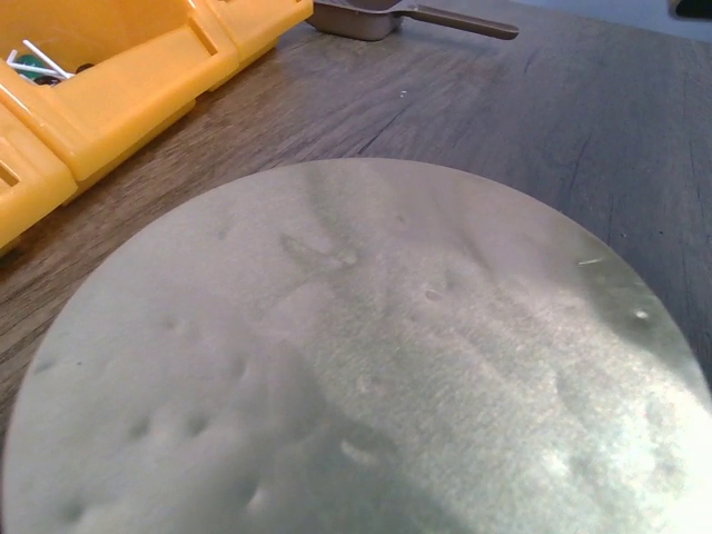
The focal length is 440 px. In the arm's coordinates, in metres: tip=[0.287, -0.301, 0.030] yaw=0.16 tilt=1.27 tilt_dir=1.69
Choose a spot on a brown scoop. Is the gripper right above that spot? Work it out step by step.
Brown scoop: pixel (357, 19)
Going straight down, the gripper lands at: (363, 429)
Error right in the image ~ -0.002 m
Error up in the image ~ 0.336 m
Image right, in the arm's axes = (cos(yaw), sin(yaw)) = (cos(0.16), sin(0.16)) = (0.987, 0.159)
Image up, in the arm's axes = (-sin(yaw), cos(yaw)) = (-0.159, 0.987)
Move = error right * image right + error up * image up = -0.002 * (0.987, 0.159) + 0.336 * (-0.159, 0.987) = (-0.055, 0.331) m
Target = tip + move = (0.287, -0.301) + (-0.055, 0.331) = (0.232, 0.030) m
Length of the move = sqrt((-0.055)**2 + 0.331**2) = 0.336 m
Lined up (within 0.02 m)? 0.336 >= 0.02, so no
